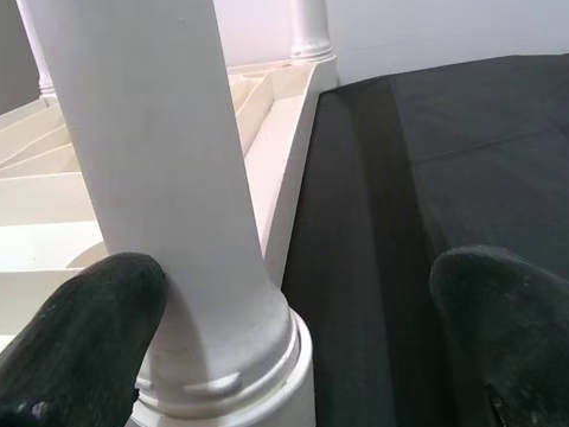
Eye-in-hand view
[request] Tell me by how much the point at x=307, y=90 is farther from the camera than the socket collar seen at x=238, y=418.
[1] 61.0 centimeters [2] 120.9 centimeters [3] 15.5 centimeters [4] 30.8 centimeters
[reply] [4] 30.8 centimeters
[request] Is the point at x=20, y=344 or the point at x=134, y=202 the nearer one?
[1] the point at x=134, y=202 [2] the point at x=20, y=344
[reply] [2] the point at x=20, y=344
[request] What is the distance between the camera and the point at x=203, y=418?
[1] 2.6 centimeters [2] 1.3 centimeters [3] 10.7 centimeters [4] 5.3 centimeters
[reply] [3] 10.7 centimeters
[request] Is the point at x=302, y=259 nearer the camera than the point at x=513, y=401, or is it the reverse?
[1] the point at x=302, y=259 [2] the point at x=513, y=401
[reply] [2] the point at x=513, y=401
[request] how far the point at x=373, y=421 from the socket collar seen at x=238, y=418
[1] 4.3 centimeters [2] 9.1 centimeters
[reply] [1] 4.3 centimeters
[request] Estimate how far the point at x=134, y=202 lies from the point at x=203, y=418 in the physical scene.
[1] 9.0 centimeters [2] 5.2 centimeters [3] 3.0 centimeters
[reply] [2] 5.2 centimeters
